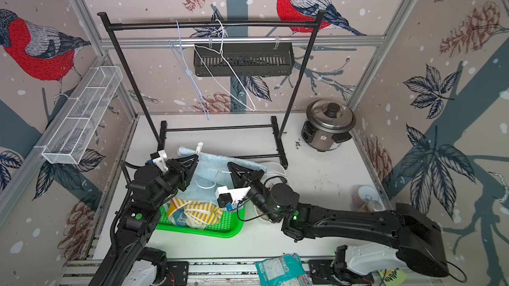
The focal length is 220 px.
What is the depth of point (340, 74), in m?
1.094
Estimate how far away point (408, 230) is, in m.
0.481
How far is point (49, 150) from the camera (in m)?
0.658
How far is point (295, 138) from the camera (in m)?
1.121
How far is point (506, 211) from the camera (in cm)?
53.6
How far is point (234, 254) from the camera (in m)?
0.784
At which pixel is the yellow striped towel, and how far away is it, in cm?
(203, 214), 82.1 cm
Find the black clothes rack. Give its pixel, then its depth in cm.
(210, 18), 91.2 cm
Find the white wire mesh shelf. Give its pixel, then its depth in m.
(67, 143), 0.717 m
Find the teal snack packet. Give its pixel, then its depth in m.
(284, 279), 0.708 m
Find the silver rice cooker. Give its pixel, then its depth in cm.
(329, 122), 94.8 cm
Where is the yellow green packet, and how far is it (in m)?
(393, 279), 0.730 m
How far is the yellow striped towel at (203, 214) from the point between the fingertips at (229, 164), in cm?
26.0
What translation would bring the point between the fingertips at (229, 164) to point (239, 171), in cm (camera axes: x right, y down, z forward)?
3.2, 2.1, -0.6
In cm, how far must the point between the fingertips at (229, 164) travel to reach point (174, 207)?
29.5
